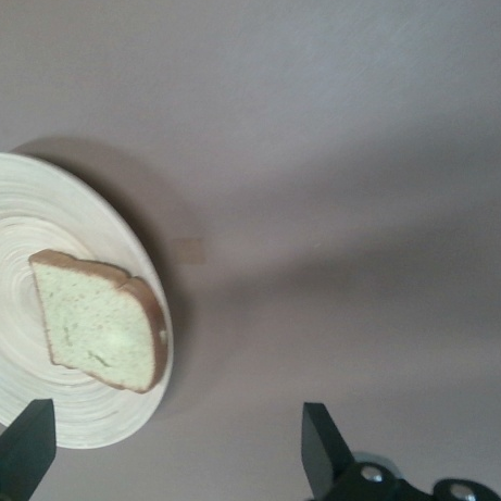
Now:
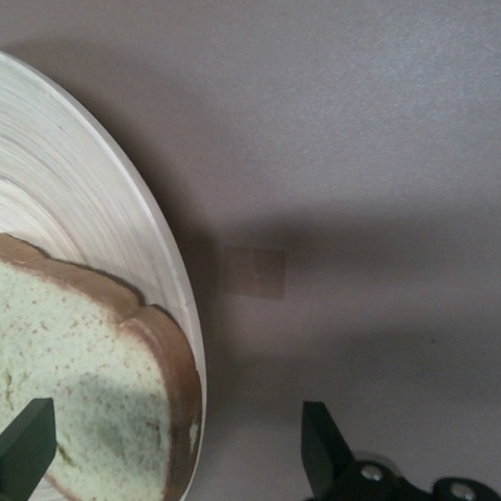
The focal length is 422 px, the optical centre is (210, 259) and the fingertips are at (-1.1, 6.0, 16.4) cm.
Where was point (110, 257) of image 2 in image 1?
[109, 254]
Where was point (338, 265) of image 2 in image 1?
[228, 241]
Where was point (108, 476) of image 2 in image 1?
[127, 366]
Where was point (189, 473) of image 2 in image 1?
[165, 353]
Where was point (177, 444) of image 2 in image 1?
[155, 341]
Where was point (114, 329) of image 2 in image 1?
[117, 291]
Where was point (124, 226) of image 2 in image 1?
[113, 238]
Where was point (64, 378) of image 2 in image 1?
[97, 321]
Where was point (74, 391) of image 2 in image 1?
[103, 327]
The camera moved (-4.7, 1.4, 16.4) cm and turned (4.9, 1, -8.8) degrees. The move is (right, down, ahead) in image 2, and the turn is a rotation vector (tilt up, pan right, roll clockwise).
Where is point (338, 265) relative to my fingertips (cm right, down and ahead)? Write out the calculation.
In image 1: (228, 241)
Lens distortion: small
With the camera's turn undone = (228, 241) rotated by (-4.9, -1, 8.8) degrees = (220, 279)
Parallax in x = 220 - 338 = -118 px
Pixels from centre = 220 - 210 = 10 px
Depth = (focal length * move right - pixels from centre * move ahead) / parallax = (422 * (-4.7) - 10 * 16.4) / (-118) = (-1983.4 - 164) / (-118) = -2147.4 / (-118) = 18.2 cm
Right of the camera = (x - centre x) * depth / focal length = (338 - 210) * 18.2 / 422 = 5.5 cm
Down from the camera = (y - centre y) * depth / focal length = (265 - 259) * 18.2 / 422 = 0.3 cm
Offset = (right, down, depth) - fingertips = (5.5, 0.3, 18.2) - (-1.1, 6.0, 16.4) = (6.6, -5.7, 1.8) cm
Between the fingers? no
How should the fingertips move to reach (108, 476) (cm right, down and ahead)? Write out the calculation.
In image 1: (127, 366)
Lens distortion: small
With the camera's turn undone = (127, 366) rotated by (-4.9, -1, 8.8) degrees = (99, 391)
Parallax in y = 391 - 476 = -85 px
Pixels from centre = 391 - 259 = 132 px
Depth = (focal length * move down - pixels from centre * move ahead) / parallax = (422 * 1.4 - 132 * 16.4) / (-85) = (590.8 - 2164.8) / (-85) = -1574 / (-85) = 18.5 cm
Right of the camera = (x - centre x) * depth / focal length = (108 - 210) * 18.5 / 422 = -4.5 cm
Down from the camera = (y - centre y) * depth / focal length = (476 - 259) * 18.5 / 422 = 9.5 cm
Offset = (right, down, depth) - fingertips = (-4.5, 9.5, 18.5) - (-1.1, 6.0, 16.4) = (-3.4, 3.5, 2.1) cm
Between the fingers? no
